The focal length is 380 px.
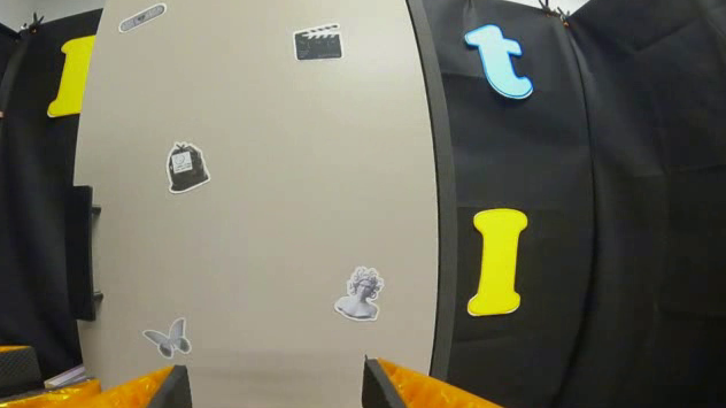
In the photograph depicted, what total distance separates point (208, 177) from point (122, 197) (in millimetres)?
83

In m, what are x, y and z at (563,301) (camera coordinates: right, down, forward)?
(0.551, 0.283, 0.855)

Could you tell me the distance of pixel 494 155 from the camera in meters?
0.870

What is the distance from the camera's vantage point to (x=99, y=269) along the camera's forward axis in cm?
25.6

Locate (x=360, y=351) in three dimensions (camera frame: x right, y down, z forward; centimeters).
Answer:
(0.3, 12.4, 25.9)

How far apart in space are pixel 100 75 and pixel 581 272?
3.599ft

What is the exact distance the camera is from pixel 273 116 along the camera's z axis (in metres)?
0.277

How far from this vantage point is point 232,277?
0.263 m

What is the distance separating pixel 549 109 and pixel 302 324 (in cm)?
93.3

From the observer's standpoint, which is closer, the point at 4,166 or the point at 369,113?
the point at 369,113

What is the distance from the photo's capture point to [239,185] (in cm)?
27.1

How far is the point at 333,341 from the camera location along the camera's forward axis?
25.9 centimetres

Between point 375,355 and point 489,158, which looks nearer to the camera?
point 375,355

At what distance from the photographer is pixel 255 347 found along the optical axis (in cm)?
25.8

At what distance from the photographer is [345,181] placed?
272 millimetres

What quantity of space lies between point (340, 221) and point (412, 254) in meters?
0.060

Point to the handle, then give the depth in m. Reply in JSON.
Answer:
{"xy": [83, 252], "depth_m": 0.243}

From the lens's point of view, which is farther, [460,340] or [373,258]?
[460,340]
